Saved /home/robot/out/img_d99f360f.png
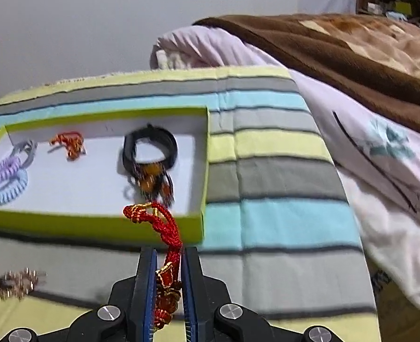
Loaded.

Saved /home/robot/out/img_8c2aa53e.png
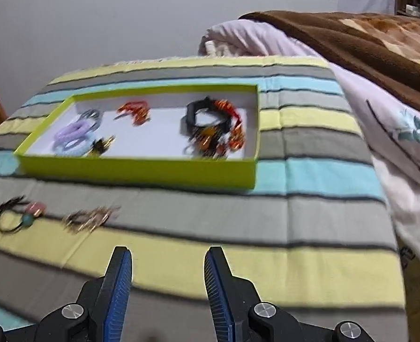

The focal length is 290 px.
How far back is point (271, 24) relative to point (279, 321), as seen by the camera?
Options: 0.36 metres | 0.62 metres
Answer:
0.62 metres
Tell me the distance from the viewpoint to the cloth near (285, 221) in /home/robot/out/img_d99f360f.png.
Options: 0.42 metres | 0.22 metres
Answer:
0.22 metres
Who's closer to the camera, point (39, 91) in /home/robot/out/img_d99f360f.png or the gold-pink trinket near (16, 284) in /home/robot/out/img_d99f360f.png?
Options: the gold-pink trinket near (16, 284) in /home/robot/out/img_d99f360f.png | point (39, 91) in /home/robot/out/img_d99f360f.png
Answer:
the gold-pink trinket near (16, 284) in /home/robot/out/img_d99f360f.png
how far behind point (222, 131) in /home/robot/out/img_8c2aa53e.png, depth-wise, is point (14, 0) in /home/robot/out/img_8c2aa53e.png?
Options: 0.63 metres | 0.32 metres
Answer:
0.63 metres
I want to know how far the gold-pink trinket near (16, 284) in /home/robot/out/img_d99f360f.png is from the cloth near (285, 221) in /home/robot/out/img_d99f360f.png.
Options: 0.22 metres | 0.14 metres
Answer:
0.22 metres
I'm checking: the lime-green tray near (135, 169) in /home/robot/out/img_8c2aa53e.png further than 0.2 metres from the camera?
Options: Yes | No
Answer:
Yes
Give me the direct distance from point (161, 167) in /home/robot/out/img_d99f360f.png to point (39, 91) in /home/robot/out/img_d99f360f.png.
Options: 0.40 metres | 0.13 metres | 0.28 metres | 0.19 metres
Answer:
0.40 metres
